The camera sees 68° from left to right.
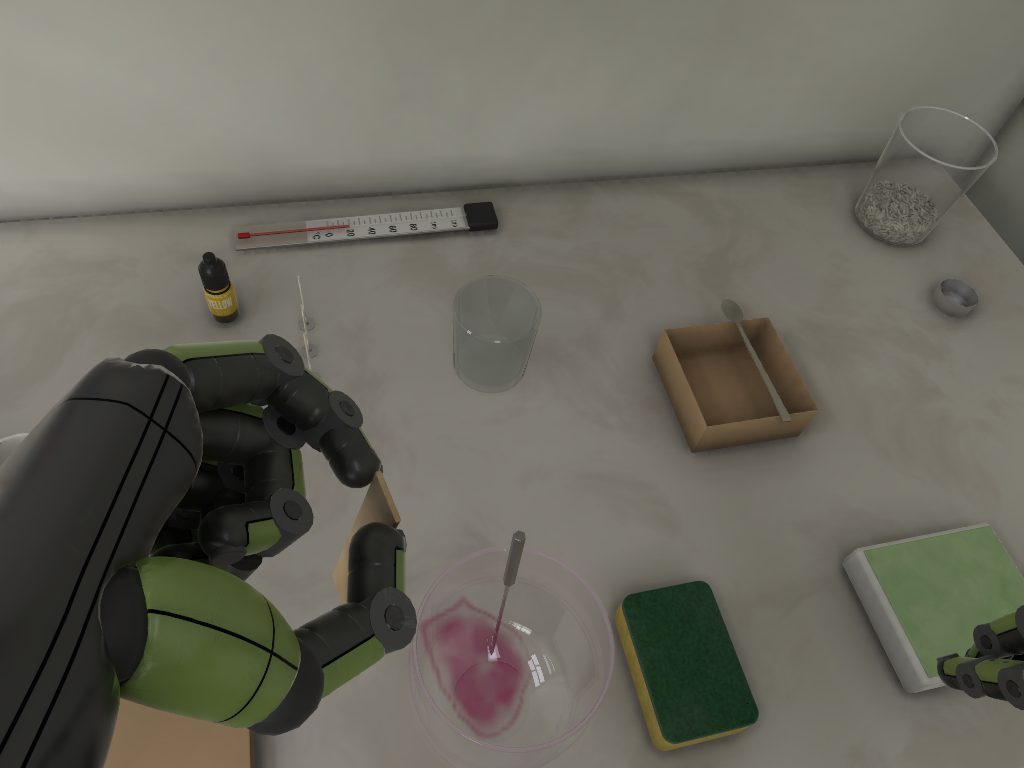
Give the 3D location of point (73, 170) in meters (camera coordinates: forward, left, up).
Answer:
(0.662, 0.384, 0.187)

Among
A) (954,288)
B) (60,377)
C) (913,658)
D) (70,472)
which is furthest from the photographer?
(954,288)

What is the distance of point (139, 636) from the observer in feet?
0.476

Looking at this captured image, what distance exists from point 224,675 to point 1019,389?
2.506ft

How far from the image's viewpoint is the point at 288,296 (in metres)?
0.671

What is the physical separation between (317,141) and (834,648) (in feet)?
1.970

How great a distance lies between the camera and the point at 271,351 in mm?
220

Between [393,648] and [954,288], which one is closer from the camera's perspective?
[393,648]

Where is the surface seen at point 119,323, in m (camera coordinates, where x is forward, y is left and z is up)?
(0.634, 0.329, 0.051)

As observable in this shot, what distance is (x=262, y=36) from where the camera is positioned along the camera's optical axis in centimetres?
60.5

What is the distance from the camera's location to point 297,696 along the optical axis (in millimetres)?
174

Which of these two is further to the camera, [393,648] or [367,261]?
[367,261]

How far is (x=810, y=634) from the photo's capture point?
543 mm

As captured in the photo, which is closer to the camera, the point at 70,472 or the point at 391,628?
the point at 70,472

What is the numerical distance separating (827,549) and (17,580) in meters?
0.567

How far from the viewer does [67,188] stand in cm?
67.6

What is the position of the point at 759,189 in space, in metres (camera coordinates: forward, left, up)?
(0.831, -0.272, 0.214)

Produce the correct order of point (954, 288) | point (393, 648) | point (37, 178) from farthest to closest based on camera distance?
1. point (954, 288)
2. point (37, 178)
3. point (393, 648)

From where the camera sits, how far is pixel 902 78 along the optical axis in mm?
795

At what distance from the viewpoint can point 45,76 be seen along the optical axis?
23.28 inches

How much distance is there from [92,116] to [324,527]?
0.396 m

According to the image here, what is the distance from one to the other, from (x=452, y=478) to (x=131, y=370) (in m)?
0.421

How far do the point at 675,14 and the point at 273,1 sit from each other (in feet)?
1.126
